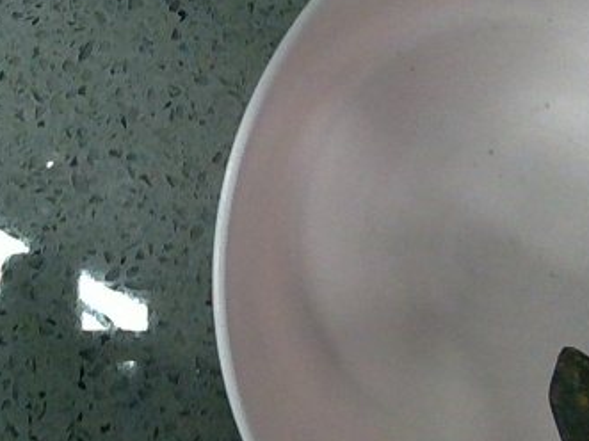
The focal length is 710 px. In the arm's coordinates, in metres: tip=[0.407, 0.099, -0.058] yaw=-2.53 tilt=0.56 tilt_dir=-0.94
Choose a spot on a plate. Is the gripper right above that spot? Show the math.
Plate: pixel (492, 168)
Going straight down, the gripper lands at: (245, 366)
Gap right in the image ≈ 0.050 m
Gap up in the image ≈ 0.032 m
Image right, in the arm's axes = (cos(yaw), sin(yaw)) = (cos(-2.53), sin(-2.53)) = (-0.819, -0.574)
Image up, in the arm's axes = (-sin(yaw), cos(yaw)) = (0.574, -0.819)
Move = gap right × image right + gap up × image up = 0.050 × (-0.819, -0.574) + 0.032 × (0.574, -0.819) = (-0.023, -0.055) m
Goal = tip + move = (0.407, 0.099) + (-0.023, -0.055) = (0.384, 0.044) m
Length of the move = √((-0.023)² + (-0.055)²) = 0.060 m
Lined up (within 0.02 m)? 0.060 ≥ 0.02, so no
